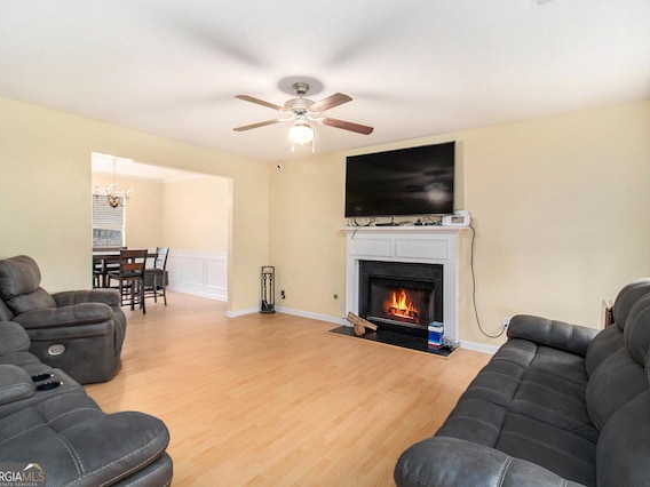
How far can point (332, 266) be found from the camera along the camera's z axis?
5109 millimetres

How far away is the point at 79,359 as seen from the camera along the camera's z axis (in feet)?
9.42

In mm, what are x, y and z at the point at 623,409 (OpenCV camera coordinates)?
(960, 536, 1073)

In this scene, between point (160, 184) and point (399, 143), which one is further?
point (160, 184)

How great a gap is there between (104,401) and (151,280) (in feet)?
15.9

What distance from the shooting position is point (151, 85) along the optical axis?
2.87 metres

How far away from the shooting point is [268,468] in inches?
73.5

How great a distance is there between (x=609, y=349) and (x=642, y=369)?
1.56 feet

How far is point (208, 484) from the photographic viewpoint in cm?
176

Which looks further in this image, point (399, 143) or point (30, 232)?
point (399, 143)

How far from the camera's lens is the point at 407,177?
4.26 metres

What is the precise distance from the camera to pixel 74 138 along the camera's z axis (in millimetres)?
3713

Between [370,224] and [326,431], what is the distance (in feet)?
9.67

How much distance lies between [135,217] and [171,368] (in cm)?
564

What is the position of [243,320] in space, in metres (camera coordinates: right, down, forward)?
(-1.19, 1.13, 5.14)

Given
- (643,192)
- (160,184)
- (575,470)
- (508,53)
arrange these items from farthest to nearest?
1. (160,184)
2. (643,192)
3. (508,53)
4. (575,470)

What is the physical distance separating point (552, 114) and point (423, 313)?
257 cm

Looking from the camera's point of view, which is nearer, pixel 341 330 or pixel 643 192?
pixel 643 192

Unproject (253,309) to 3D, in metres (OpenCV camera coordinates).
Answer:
(-1.15, 1.07, 5.67)

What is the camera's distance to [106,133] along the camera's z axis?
3.93m

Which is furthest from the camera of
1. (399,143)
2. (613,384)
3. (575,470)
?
(399,143)

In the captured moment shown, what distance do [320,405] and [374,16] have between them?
256 centimetres

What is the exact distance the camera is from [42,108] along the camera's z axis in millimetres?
3486
